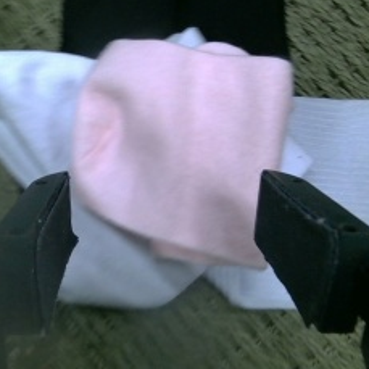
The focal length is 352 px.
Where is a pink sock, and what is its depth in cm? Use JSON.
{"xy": [182, 155], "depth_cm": 13.9}
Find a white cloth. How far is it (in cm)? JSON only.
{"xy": [339, 155], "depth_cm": 16.1}
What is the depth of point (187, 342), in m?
0.18
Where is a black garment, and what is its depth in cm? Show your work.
Location: (171, 10)
Opposite edges: (63, 20), (284, 20)
Size in the image = 284 - 63 = 221 px
True size ~ 12.0 cm
Depth = focal length * true size / size in the image = 352 * 12.0 / 221 = 19.1 cm
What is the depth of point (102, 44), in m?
0.19
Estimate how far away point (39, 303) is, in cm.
7.1
